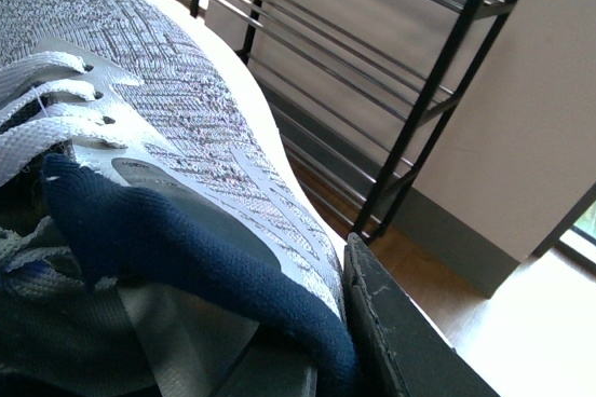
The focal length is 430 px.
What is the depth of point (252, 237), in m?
0.08
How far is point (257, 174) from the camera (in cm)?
11.1
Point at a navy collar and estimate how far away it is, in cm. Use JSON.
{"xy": [173, 242], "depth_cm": 6.5}
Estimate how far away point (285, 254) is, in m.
0.08
